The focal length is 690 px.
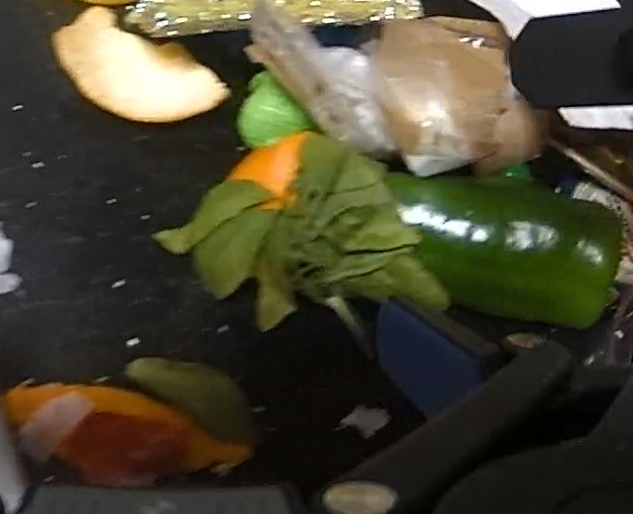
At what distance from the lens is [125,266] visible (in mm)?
223

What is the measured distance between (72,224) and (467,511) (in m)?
0.193

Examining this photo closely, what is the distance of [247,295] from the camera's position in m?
0.230

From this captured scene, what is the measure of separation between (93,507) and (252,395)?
0.505ft

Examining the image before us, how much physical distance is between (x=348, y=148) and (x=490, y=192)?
0.051 metres

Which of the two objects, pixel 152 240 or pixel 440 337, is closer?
pixel 440 337

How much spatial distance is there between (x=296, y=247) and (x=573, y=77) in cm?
9.9

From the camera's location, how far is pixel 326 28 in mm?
234

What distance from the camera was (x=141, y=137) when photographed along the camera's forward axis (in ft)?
0.818

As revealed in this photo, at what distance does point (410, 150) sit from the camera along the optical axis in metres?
0.213

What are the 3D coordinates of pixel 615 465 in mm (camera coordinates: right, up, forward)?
(35, -24, 71)

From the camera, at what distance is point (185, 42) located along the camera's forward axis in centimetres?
28.1

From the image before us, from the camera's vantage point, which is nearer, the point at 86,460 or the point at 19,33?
the point at 86,460

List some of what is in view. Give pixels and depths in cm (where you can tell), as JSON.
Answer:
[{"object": "crumpled clear bag", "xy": [409, 94]}, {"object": "black counter", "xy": [57, 205], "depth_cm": 22.7}, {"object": "green pepper", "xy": [502, 247], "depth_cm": 21.6}, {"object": "peel", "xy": [136, 80], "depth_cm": 24.3}]

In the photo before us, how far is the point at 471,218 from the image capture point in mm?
217

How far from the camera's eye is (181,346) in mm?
216

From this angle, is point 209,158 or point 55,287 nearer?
point 55,287

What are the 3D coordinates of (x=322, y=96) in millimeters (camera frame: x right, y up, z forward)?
(3, 50, 214)
